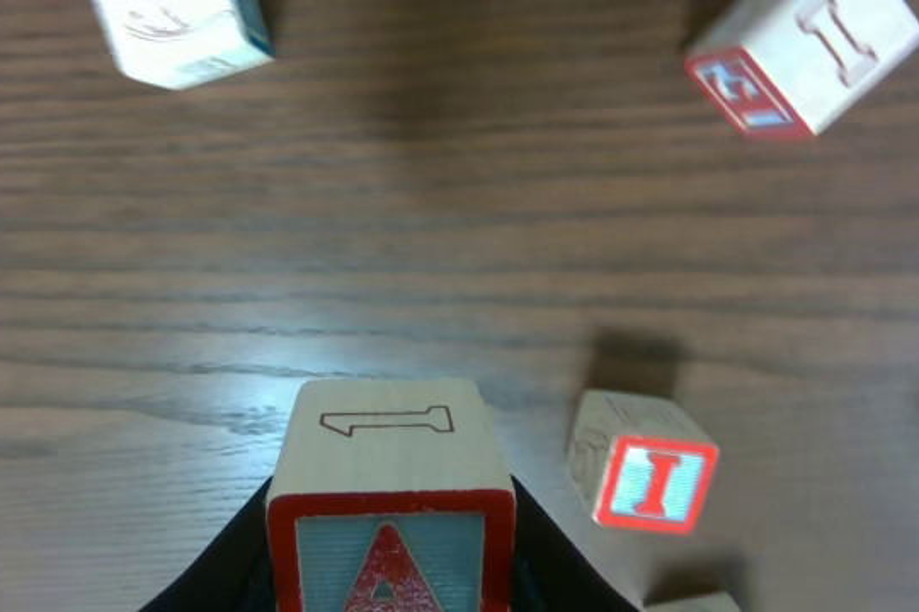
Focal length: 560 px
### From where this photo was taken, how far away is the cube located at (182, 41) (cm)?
12.7 cm

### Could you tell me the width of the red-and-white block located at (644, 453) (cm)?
4.2 cm

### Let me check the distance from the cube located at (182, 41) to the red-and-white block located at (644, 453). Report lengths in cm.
15.8 cm

